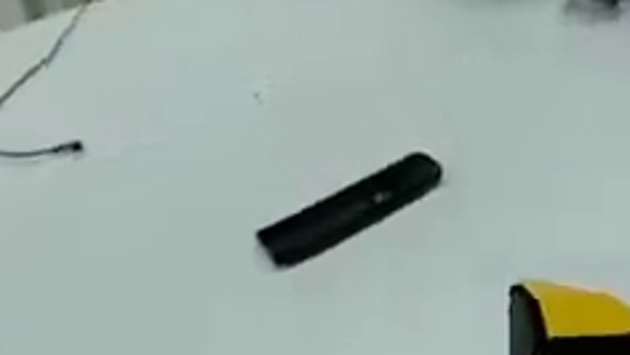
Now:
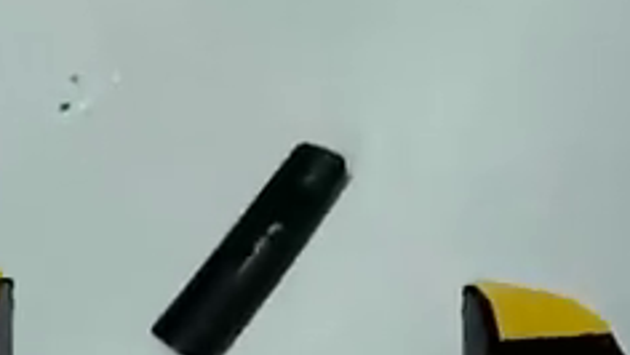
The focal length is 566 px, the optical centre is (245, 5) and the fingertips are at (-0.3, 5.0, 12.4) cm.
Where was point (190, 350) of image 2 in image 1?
[282, 254]
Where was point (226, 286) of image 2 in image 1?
[326, 222]
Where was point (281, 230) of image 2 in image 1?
[381, 200]
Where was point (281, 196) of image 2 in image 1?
[388, 179]
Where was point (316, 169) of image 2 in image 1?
[420, 170]
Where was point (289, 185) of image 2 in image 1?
[397, 174]
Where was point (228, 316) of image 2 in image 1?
[319, 241]
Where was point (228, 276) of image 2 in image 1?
[329, 216]
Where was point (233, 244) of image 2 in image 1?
[341, 198]
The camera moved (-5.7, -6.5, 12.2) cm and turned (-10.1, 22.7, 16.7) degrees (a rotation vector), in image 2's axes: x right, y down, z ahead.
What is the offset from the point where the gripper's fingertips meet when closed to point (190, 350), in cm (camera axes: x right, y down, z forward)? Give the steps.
Same point in image 1: (282, 254)
Lens distortion: too large to triangulate
Depth: about 25.3 cm
Right of the camera: about -2.8 cm
Down from the camera: about 17.9 cm
From the fingertips = (right, down, depth) - fingertips = (-2.8, 17.9, 25.3) - (-0.3, 5.0, 12.4) = (-2.5, 12.9, 12.9) cm
If I closed now, would that point be between the fingertips? no
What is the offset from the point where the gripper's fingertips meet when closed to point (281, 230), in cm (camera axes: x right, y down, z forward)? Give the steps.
Same point in image 1: (381, 200)
Lens distortion: significant, but it mostly cancels in the depth
Corrected for the turn = (381, 200) rotated by (10.1, -22.7, -16.7) degrees = (188, 78)
Disparity in y = 78 - 230 = -152 px
Pixels from centre = 78 - 5 = 73 px
Depth = (focal length * move down - pixels from centre * move ahead) / disparity = (566 * (-6.5) - 73 * 12.2) / (-152) = (-3679 - 890.6) / (-152) = -4569.6 / (-152) = 30.1 cm
Right of the camera: about 2.0 cm
Down from the camera: about 12.7 cm
From the fingertips = (right, down, depth) - fingertips = (2.0, 12.7, 30.1) - (-0.3, 5.0, 12.4) = (2.3, 7.7, 17.7) cm
If I closed now, would that point be between the fingertips? no
